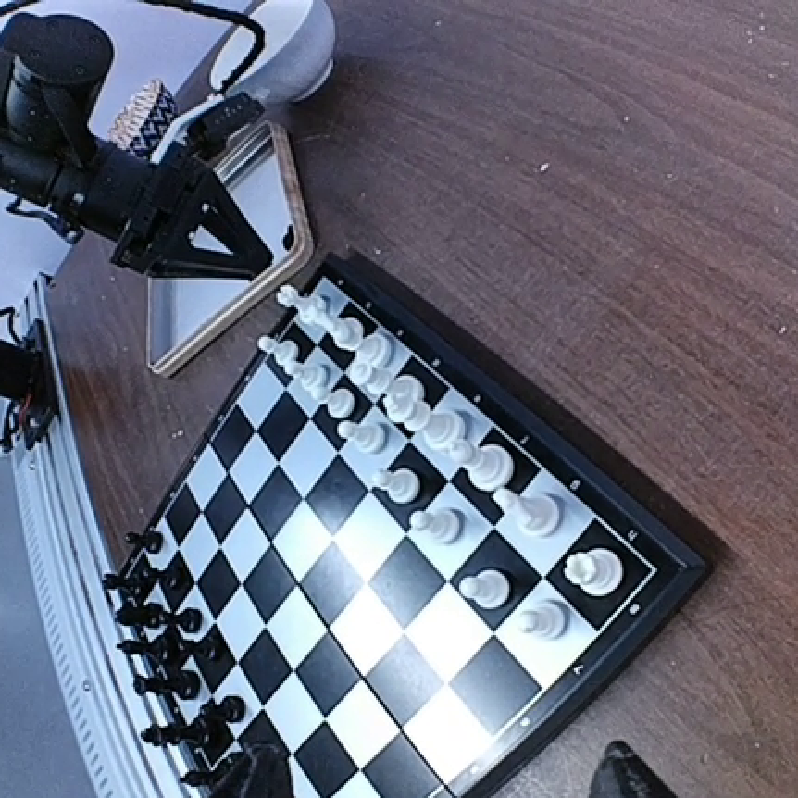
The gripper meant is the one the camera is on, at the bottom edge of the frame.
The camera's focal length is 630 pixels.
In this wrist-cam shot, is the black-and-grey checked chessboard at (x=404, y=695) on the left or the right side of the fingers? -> left
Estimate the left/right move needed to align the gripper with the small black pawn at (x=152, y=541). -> 7.3 in to the left
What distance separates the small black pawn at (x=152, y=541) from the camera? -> 15.4 in
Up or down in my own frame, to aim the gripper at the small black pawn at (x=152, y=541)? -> down
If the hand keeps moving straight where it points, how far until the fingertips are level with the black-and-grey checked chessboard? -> 5.3 in
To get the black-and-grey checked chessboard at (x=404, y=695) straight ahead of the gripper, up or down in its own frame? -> down
